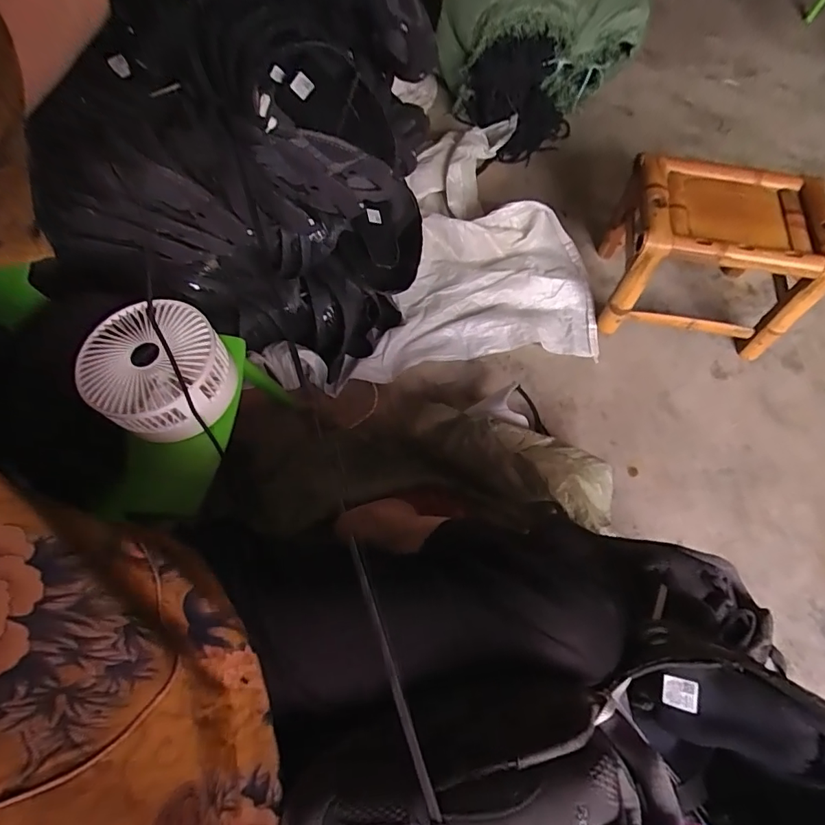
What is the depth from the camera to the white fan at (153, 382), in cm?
59.2
